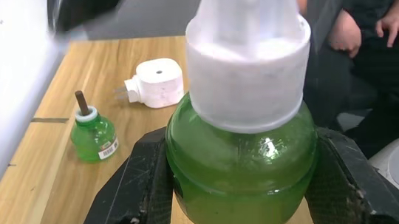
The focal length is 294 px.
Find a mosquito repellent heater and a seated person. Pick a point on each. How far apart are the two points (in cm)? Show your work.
Mosquito repellent heater: pixel (157, 82), depth ≈ 36.0 cm
Seated person: pixel (378, 25), depth ≈ 92.8 cm
Gap across the image ≈ 64.2 cm
Depth gap = 92.8 - 36.0 = 56.8 cm
Total distance = √(gap across the image² + depth gap²) = √(64.2² + 56.8²) = 85.7 cm
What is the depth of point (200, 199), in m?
0.072
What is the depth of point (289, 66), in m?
0.056
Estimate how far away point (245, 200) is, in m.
0.069
